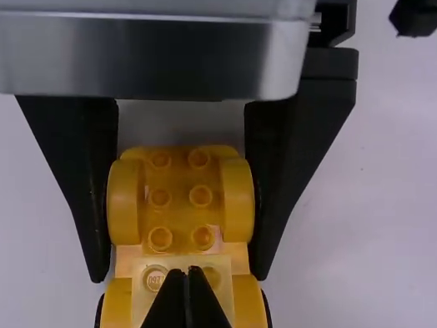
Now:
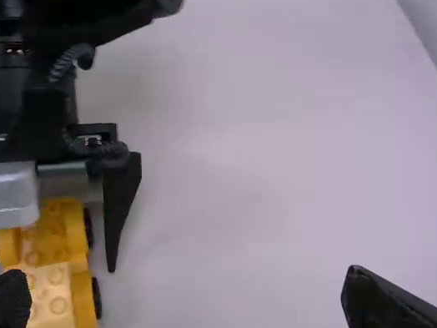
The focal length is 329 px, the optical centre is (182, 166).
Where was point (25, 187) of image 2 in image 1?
moved
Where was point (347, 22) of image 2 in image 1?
out of view
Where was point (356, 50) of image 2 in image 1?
out of view
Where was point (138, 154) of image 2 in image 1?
moved
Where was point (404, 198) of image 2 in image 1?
out of view
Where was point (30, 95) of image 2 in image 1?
moved
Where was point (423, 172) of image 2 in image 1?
out of view
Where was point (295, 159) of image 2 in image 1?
out of view
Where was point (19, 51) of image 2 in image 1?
moved
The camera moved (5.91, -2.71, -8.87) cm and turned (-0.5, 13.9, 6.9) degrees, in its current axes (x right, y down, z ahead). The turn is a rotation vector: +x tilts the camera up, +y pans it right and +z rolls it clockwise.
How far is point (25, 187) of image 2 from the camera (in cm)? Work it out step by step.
In image 1: it moved, so can't triangulate
Estimated depth ≈ 12.6 cm
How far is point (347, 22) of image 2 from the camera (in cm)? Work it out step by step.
In image 1: out of view, so can't triangulate
Estimated depth ≈ 38.1 cm
